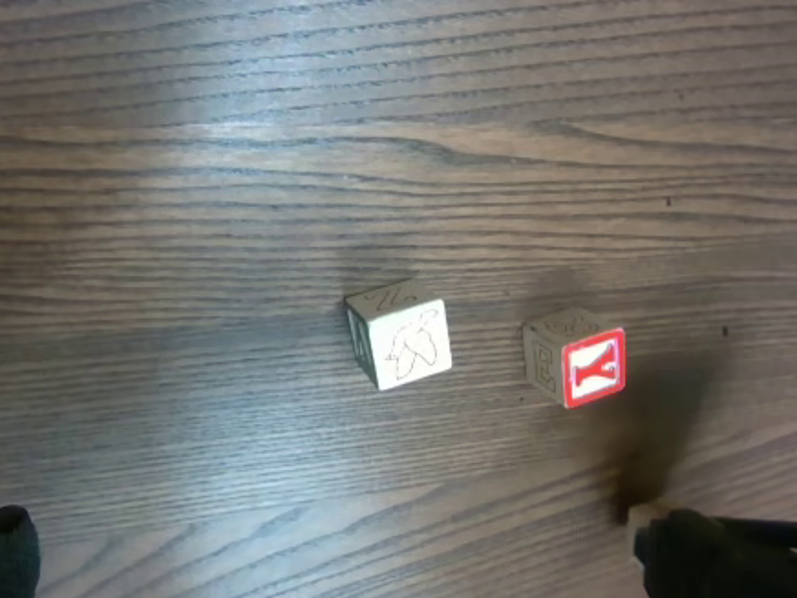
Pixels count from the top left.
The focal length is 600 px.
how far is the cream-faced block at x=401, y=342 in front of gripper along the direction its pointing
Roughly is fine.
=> Approx. 12 cm.
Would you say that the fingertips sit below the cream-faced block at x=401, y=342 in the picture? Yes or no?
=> Yes.
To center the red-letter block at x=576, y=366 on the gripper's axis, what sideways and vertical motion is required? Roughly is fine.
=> Move the gripper 10 cm right and 5 cm down.
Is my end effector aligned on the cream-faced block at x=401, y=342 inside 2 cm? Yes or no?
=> no
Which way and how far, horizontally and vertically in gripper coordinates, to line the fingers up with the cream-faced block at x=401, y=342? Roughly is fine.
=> Go 2 cm right and 3 cm down.
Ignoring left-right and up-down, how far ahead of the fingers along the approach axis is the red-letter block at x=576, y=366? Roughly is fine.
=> Looks like 14 cm.
